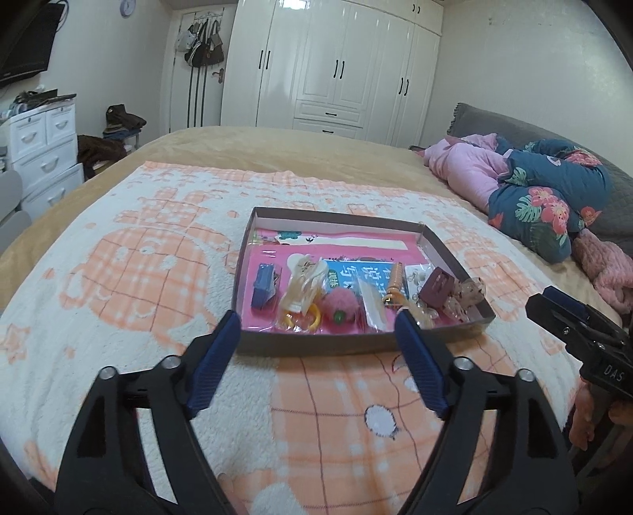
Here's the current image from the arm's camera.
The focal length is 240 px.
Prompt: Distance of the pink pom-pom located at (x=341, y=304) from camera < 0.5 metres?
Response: yes

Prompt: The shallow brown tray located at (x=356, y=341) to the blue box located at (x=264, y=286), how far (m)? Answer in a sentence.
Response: I'd say 0.102 metres.

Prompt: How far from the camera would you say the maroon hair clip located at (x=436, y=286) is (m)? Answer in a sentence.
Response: The camera is 0.272 metres from the maroon hair clip located at (x=436, y=286).

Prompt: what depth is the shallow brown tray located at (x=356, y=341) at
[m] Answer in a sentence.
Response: It's 0.201 metres away.

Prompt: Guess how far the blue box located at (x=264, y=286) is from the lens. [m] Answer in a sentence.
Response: The camera is 0.235 metres from the blue box located at (x=264, y=286).

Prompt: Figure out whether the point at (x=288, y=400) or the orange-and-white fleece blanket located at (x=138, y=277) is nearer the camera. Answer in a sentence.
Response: Pretty sure it's the point at (x=288, y=400).

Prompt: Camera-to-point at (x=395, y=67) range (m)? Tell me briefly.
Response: 2.084 metres.

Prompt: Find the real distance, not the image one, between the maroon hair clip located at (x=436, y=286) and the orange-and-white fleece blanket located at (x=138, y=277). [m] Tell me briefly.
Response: roughly 0.365 metres

